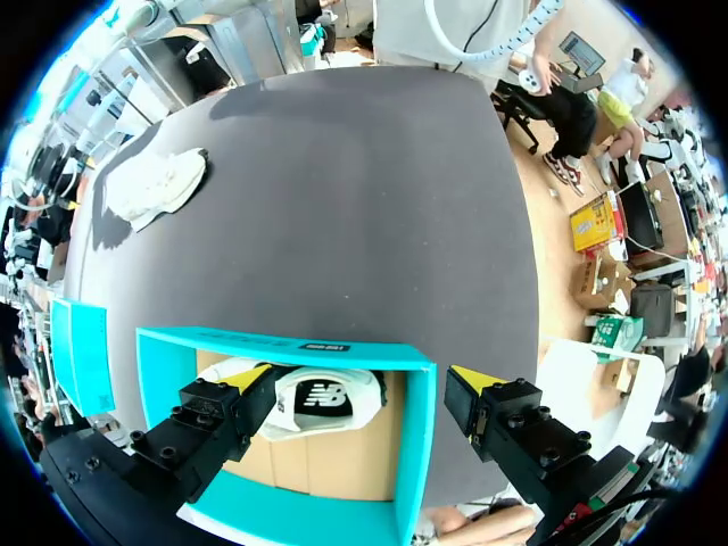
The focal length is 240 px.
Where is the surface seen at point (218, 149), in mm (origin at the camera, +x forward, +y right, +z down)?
(411, -318, -288)

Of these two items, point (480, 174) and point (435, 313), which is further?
point (480, 174)

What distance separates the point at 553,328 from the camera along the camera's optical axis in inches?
39.92

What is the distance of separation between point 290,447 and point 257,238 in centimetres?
35.1

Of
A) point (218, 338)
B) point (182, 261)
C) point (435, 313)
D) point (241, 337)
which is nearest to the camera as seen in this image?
point (218, 338)

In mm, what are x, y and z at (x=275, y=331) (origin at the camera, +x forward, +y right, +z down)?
(346, -131, 81)

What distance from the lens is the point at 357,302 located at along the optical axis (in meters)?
0.348

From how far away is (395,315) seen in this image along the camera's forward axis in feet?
1.123

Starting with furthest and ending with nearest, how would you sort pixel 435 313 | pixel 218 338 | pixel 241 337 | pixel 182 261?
pixel 182 261
pixel 435 313
pixel 241 337
pixel 218 338

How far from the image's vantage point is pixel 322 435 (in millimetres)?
311

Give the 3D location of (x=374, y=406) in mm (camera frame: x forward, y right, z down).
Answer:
(229, 14, 135)

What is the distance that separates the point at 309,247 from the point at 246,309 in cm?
14.4

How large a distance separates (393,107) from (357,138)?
11.9 cm

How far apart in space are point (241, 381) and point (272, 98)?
1.998 ft

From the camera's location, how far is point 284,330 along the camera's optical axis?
0.345 metres

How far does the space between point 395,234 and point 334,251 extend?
3.75 inches

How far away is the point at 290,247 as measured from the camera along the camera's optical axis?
14.37 inches

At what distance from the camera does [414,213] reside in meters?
0.365

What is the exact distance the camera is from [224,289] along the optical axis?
14.16 inches

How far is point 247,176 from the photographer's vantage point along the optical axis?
0.392m

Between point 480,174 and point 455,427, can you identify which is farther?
point 480,174

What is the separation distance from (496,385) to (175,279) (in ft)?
1.672

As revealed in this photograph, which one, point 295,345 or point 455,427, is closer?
point 295,345
